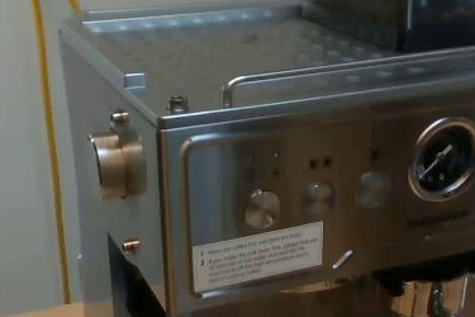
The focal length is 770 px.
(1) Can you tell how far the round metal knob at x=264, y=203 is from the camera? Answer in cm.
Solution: It's 35.2 cm away.
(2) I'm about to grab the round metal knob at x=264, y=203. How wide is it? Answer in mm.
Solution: That'd be about 16 mm.
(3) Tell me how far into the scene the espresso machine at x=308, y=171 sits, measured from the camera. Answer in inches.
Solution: Its depth is about 13.9 in.
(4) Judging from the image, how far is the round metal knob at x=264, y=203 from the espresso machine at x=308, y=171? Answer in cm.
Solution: About 2.5 cm, straight-line.
